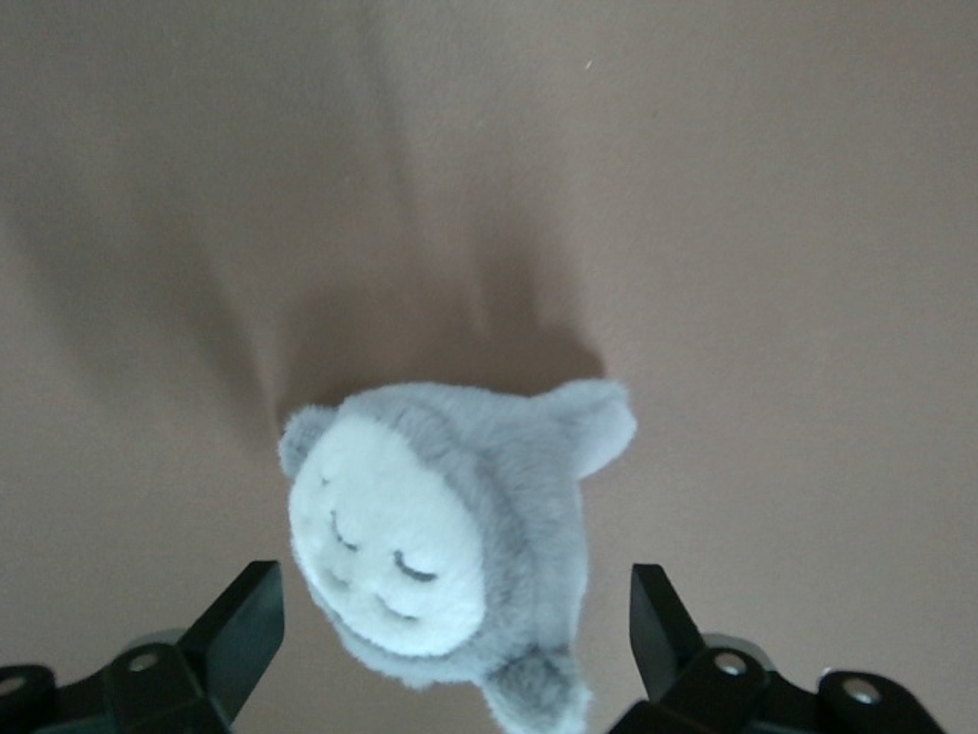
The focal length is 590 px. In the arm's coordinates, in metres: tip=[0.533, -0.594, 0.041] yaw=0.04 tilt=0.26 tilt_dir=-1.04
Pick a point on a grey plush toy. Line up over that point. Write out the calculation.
Grey plush toy: pixel (443, 551)
Where the gripper would land: (456, 597)
Offset right in the image ≈ -0.003 m
Offset up in the image ≈ 0.027 m
Image right, in the arm's axes = (cos(yaw), sin(yaw)) = (cos(0.04), sin(0.04)) = (0.999, 0.040)
Image up, in the arm's axes = (-sin(yaw), cos(yaw)) = (-0.040, 0.999)
Move = offset right × image right + offset up × image up = -0.003 × (0.999, 0.040) + 0.027 × (-0.040, 0.999) = (-0.004, 0.027) m
Goal = tip + move = (0.533, -0.594) + (-0.004, 0.027) = (0.529, -0.567) m
Length of the move = √((-0.004)² + 0.027²) = 0.027 m
Lined up before the move (within 0.02 m)? 0.027 ≥ 0.02, so no
